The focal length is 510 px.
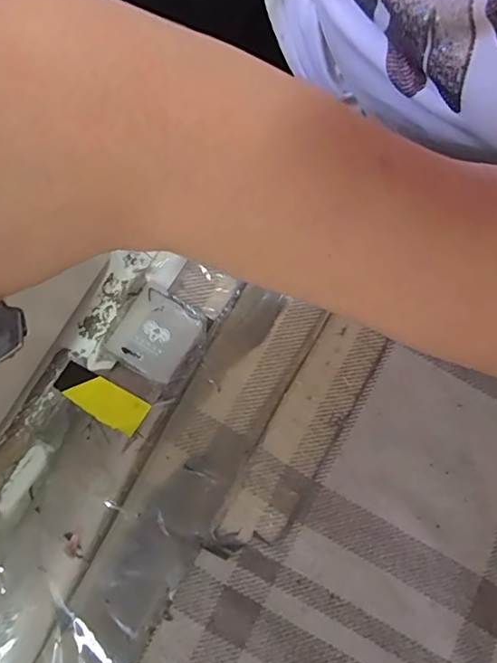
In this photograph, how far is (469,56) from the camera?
23.0cm

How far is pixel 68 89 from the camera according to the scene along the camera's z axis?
0.356 ft

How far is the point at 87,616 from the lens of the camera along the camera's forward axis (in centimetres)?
22.0

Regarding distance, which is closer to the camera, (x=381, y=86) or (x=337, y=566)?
(x=337, y=566)

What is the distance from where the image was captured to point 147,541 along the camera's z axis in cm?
22.9

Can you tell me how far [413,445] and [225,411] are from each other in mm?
95

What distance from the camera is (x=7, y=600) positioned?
0.721ft

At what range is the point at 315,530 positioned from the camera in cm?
23.8

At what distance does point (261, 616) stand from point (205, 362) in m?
0.119

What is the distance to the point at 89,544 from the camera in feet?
0.740

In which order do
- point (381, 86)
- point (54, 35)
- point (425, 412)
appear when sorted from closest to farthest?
point (54, 35)
point (425, 412)
point (381, 86)

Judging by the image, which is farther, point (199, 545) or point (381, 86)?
point (381, 86)

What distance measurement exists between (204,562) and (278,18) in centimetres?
44.4

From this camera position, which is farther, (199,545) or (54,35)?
(199,545)

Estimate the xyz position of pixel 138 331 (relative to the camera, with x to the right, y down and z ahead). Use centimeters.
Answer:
(-5.4, 0.0, 24.9)

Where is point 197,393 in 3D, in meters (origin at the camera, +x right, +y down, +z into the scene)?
(-0.025, 0.030, 0.246)

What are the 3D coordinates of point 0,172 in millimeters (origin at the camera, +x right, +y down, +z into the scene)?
(-53, -34, 110)

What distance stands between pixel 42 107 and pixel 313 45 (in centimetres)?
38.4

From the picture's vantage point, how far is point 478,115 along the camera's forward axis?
0.250 m

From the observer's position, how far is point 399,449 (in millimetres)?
251

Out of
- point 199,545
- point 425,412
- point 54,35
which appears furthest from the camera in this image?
point 425,412

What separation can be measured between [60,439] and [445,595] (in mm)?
195

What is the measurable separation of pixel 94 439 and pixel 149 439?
0.025m
